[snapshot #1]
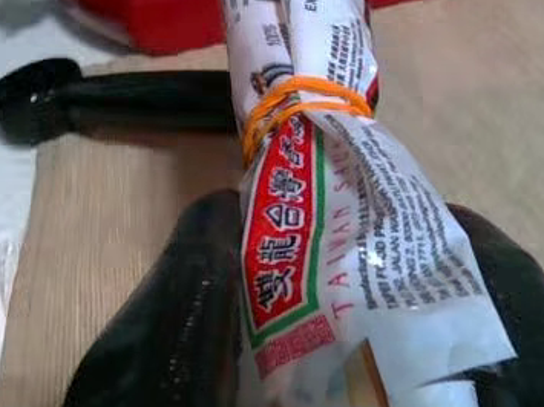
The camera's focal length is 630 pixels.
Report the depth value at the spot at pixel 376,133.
about 93 mm

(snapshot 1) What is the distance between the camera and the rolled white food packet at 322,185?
about 89 mm

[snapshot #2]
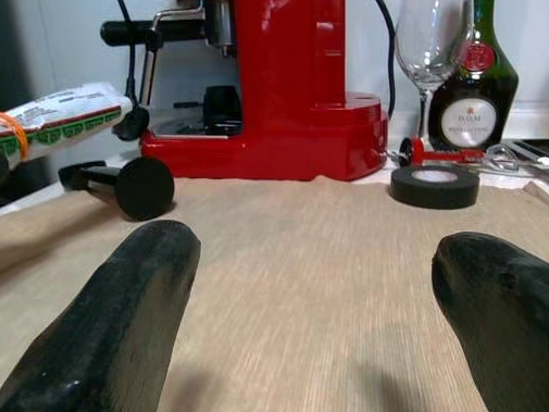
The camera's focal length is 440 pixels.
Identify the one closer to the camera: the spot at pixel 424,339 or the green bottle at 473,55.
the spot at pixel 424,339

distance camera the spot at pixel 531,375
about 67 mm

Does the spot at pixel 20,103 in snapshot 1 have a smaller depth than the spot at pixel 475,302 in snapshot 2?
no

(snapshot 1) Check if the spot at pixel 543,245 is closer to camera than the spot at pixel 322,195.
no

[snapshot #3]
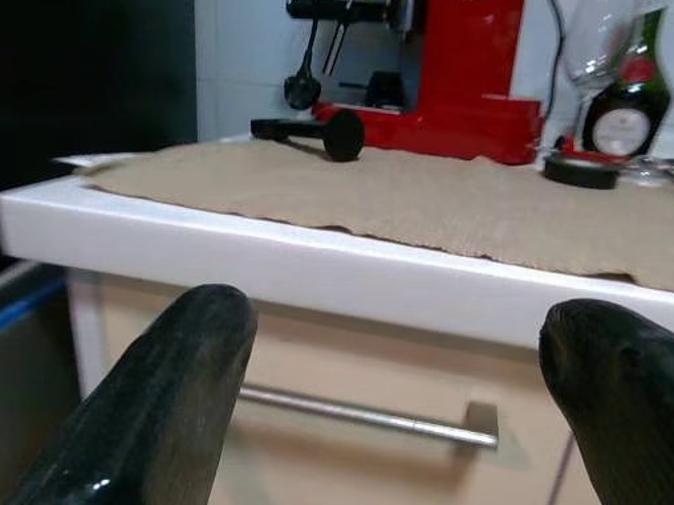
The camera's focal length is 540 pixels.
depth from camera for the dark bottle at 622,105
about 628 mm

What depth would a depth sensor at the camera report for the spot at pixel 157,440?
about 61 mm

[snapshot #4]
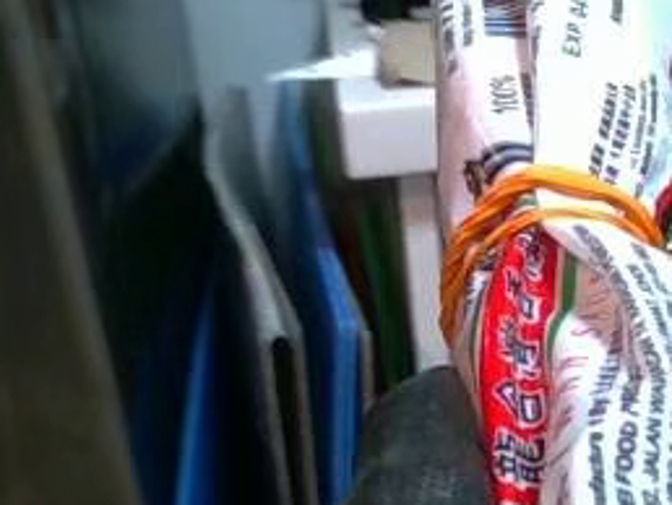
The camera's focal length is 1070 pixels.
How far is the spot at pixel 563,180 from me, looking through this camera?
about 101 mm

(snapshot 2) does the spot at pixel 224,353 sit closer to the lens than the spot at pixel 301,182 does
yes

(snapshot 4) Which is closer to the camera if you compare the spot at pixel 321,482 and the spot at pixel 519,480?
the spot at pixel 519,480

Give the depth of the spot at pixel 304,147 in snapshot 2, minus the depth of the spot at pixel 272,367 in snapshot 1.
348 mm

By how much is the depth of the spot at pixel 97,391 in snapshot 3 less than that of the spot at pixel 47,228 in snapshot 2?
248 mm

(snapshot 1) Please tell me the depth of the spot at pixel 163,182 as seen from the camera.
about 253 mm

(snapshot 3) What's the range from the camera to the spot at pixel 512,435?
about 283 mm

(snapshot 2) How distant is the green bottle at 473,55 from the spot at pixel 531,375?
about 483 mm

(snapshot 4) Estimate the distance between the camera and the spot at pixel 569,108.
about 109 mm

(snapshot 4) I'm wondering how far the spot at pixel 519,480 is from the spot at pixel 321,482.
about 421 mm

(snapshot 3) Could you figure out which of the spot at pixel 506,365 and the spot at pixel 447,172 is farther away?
the spot at pixel 447,172

